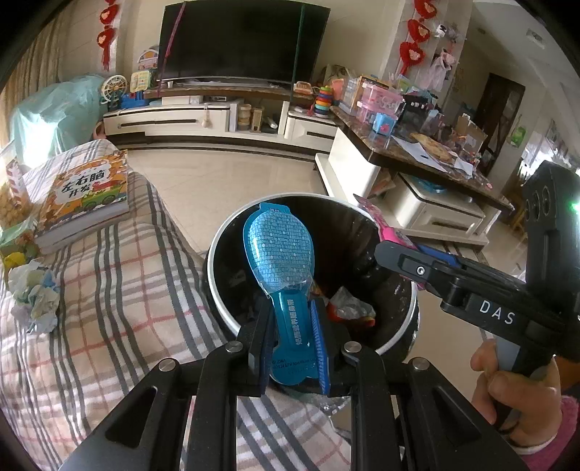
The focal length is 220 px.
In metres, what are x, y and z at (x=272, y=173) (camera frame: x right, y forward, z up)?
(-0.132, 1.333, 0.472)

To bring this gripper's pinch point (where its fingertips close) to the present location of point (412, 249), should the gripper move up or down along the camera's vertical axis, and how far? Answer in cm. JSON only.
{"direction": "up", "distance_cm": 3.5}

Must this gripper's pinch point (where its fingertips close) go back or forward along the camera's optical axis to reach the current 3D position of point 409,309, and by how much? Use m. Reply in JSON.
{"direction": "forward", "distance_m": 0.044}

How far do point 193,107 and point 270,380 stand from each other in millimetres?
1663

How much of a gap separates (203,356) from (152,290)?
7.6 cm

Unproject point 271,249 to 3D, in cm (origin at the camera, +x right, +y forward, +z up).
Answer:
(-1.2, 11.9, 0.0)

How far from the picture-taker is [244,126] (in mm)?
1404

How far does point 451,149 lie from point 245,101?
145.7cm

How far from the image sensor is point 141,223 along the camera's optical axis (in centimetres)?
20.9

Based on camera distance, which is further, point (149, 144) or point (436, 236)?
point (149, 144)

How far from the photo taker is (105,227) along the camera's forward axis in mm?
196

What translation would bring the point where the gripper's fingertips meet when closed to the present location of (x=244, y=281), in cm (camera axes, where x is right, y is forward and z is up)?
(-5.2, 10.1, 0.0)

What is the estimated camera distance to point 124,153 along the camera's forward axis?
0.275 meters

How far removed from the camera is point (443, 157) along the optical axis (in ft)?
2.769

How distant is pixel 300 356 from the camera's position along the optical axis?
10.2cm

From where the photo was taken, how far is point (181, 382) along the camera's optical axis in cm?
6.3

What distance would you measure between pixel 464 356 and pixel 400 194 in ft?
2.739

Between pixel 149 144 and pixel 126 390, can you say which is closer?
pixel 126 390

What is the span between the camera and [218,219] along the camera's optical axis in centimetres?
99.6

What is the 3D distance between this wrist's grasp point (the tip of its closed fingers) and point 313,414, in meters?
0.097

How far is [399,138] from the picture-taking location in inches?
34.14

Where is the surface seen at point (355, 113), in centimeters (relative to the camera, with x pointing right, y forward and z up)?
(31.8, 95.4, 68.8)

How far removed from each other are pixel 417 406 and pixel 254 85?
1.738m

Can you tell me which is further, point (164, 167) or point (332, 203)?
point (164, 167)

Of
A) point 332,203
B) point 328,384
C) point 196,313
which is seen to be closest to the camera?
point 328,384

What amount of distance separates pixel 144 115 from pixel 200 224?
112.8cm

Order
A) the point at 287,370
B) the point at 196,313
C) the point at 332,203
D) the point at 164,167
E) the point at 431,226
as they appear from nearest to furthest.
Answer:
the point at 287,370 < the point at 196,313 < the point at 332,203 < the point at 431,226 < the point at 164,167
